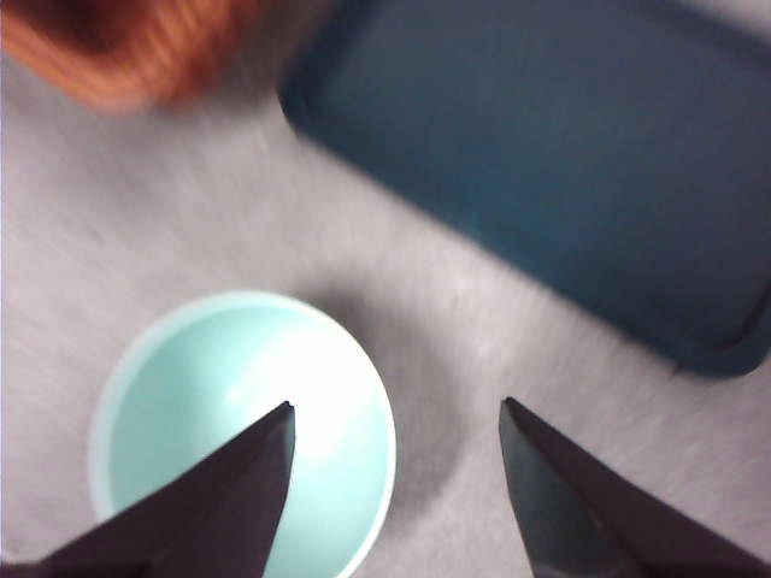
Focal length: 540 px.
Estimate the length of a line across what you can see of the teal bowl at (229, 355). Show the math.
Physical span ~ 11.1 cm
Edges: (111, 378), (393, 478)
Span in the image = sqrt((393 - 111)**2 + (478 - 378)**2) = 299 px
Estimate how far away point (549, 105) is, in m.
0.27
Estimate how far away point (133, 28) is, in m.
0.31
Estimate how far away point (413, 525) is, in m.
0.25
